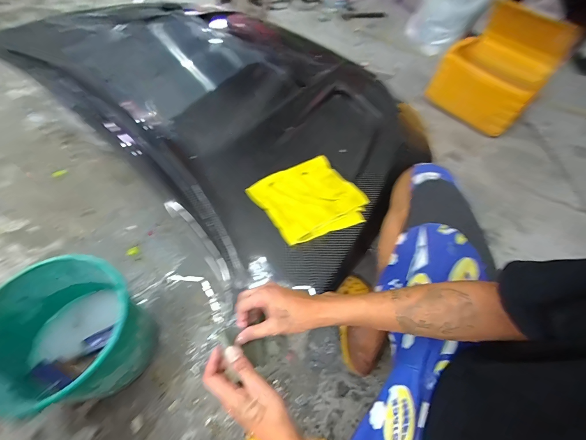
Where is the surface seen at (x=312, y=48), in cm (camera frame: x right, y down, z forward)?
(6.9, -61.7, 101.6)

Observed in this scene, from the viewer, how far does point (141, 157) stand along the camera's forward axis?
717mm

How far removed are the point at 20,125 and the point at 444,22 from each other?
2.042 meters

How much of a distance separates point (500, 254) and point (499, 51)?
2.727ft

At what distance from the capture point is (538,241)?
97.9 cm

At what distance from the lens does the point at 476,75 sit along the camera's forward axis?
3.891ft

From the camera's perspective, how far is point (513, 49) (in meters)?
1.132

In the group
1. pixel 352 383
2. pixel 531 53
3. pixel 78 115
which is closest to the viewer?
pixel 352 383

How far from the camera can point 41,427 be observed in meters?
0.642

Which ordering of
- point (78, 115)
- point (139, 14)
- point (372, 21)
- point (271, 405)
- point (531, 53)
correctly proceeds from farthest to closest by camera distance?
point (372, 21) > point (139, 14) > point (531, 53) > point (78, 115) > point (271, 405)

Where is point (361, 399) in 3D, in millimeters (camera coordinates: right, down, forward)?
(168, 442, 695)

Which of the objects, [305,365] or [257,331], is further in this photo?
[305,365]

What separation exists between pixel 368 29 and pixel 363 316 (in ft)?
6.169

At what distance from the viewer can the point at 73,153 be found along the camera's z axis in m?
1.127

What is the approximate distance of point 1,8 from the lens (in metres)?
1.672

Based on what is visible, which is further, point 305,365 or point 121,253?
point 121,253

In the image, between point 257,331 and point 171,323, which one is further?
point 171,323

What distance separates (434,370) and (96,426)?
741 millimetres

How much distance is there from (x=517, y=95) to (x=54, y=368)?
1.747 metres

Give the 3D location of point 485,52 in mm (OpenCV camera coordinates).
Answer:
(804, -700, 1177)

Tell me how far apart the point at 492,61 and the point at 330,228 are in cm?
119.4

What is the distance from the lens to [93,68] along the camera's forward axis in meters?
0.854

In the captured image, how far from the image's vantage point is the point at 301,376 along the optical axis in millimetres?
714
